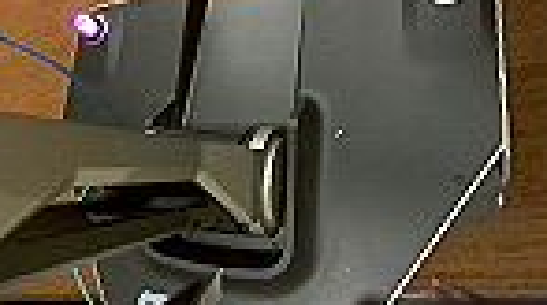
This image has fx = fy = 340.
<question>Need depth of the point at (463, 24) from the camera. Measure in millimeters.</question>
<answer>383 millimeters</answer>
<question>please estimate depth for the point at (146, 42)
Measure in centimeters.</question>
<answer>53.3 centimeters</answer>
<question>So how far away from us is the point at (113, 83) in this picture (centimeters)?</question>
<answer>54.5 centimeters</answer>
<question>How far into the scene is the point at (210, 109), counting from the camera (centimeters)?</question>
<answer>50.2 centimeters</answer>
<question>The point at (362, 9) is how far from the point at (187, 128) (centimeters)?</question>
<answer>29.4 centimeters</answer>
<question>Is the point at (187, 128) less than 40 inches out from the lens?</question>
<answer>Yes</answer>
